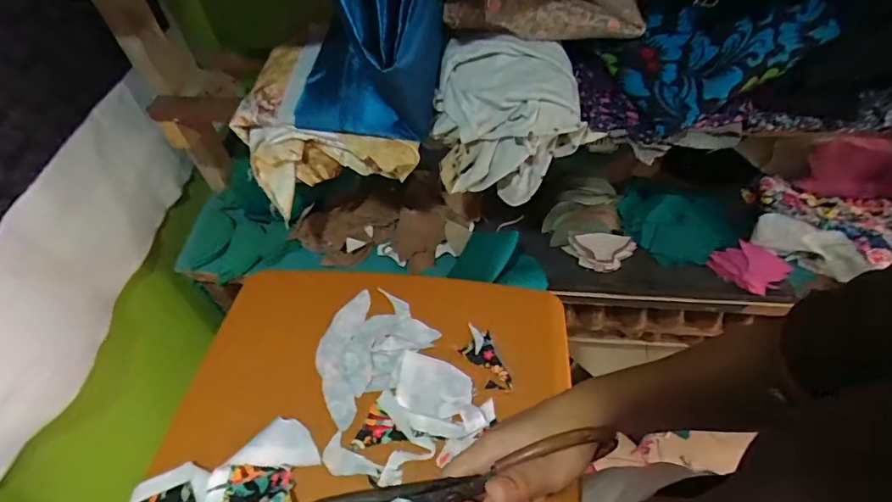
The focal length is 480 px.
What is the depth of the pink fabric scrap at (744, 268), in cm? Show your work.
Opposite edges: (715, 251), (779, 282)
True size ≈ 11.5 cm
Apparent size = √((779 - 715)² + (282 - 251)²) = 71 px
Depth = focal length · true size / apparent size = 480 · 11.5 / 71 = 77.7 cm
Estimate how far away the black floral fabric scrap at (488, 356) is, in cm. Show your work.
Opposite edges: (468, 322), (501, 390)
True size ≈ 9.6 cm
Apparent size = √((501 - 468)² + (390 - 322)²) = 76 px
Depth = focal length · true size / apparent size = 480 · 9.6 / 76 = 60.6 cm
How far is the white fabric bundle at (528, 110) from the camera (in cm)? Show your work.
Opposite edges: (430, 134), (605, 134)
True size ≈ 23.3 cm
Apparent size = 605 - 430 = 175 px
Depth = focal length · true size / apparent size = 480 · 23.3 / 175 = 63.9 cm
